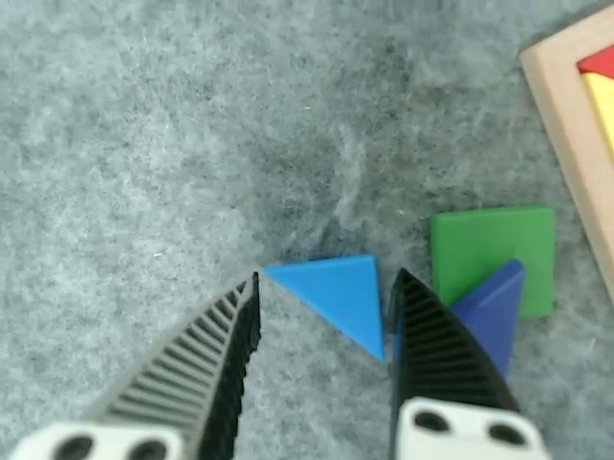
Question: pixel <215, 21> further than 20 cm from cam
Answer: No.

